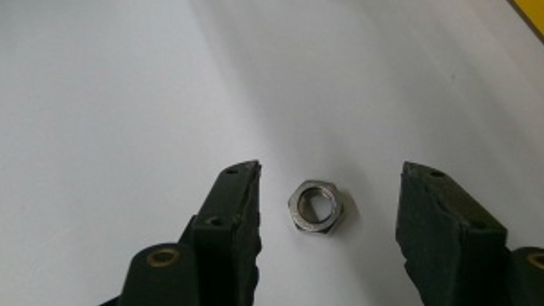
Input: gripper aperture needed for the nut? Round it.
Output: 2 centimetres
Input: So how far away from us is the nut in this picture?
(A) 6 centimetres
(B) 16 centimetres
(C) 11 centimetres
(D) 8 centimetres
Output: (B) 16 centimetres
